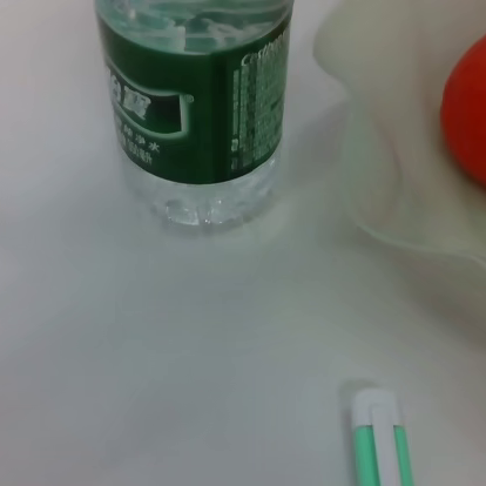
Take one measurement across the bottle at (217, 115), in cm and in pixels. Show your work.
Real size: about 5.5 cm
Edge pixels: (114, 115), (283, 115)
Size in the image = 283 - 114 = 169 px
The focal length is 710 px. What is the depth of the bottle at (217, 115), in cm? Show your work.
Distance from the camera = focal length * real size / size in the image = 710 * 5.5 / 169 = 23.1 cm
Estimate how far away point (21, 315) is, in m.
0.242
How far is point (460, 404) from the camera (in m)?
0.228
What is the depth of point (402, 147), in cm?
28.1
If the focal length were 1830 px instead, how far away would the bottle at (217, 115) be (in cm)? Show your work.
Distance from the camera = focal length * real size / size in the image = 1830 * 5.5 / 169 = 59.6 cm
